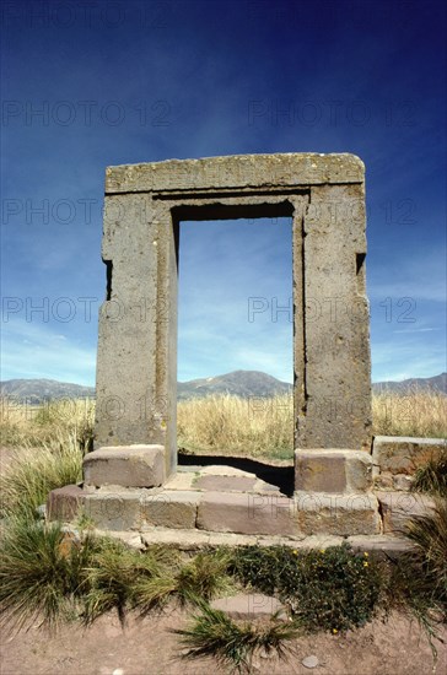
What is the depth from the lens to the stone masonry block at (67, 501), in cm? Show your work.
Edge pixels: (65, 486), (65, 522)
Real size across the view ≈ 29.6 cm
Apparent size = 522 - 486 = 36 px
Focal length ≈ 480 px
Depth = focal length * real size / apparent size = 480 * 29.6 / 36 = 394.7 cm
